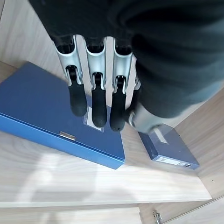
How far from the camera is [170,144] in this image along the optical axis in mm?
577

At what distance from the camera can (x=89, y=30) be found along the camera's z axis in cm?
7.6

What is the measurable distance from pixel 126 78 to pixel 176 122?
682 mm

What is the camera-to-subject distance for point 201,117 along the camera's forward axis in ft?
2.237

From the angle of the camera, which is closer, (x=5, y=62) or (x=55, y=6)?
(x=55, y=6)

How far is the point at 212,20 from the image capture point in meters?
0.044

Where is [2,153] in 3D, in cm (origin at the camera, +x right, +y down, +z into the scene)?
(-17.0, 6.4, 22.3)

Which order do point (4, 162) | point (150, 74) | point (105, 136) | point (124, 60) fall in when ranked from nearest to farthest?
point (150, 74), point (124, 60), point (4, 162), point (105, 136)

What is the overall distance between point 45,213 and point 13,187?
0.410 meters

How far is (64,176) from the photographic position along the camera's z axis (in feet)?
0.827

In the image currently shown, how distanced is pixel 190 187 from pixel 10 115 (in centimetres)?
57.8

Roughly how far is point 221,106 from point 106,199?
62.9 centimetres

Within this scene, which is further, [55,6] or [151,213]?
[151,213]

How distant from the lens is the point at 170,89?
0.064 metres

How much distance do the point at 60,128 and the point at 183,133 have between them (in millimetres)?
635

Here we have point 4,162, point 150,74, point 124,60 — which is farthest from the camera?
point 4,162

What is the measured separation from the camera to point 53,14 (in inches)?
2.85

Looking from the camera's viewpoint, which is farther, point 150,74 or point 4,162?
point 4,162

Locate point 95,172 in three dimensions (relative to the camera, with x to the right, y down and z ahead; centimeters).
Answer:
(-3.4, 12.8, 30.1)

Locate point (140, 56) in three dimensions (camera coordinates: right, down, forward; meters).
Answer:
(0.012, -0.023, 0.062)

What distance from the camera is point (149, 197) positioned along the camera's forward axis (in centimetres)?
34.4

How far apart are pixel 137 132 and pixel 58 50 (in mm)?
489

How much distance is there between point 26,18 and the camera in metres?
0.334
